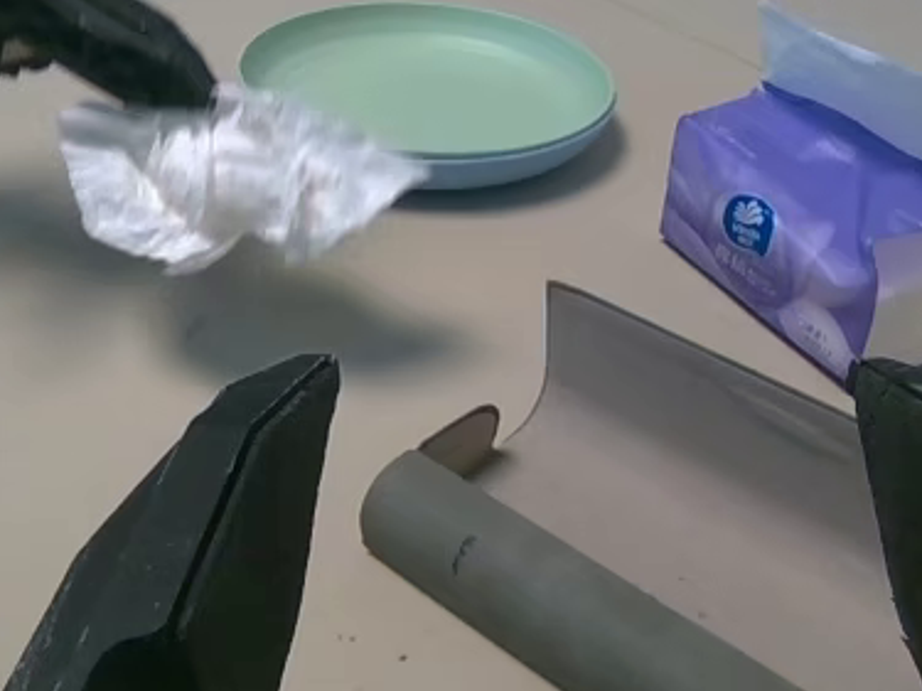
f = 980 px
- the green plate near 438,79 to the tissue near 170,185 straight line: 26.5 cm
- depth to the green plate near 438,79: 53.1 cm
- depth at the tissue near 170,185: 29.0 cm
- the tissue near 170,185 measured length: 10.3 cm
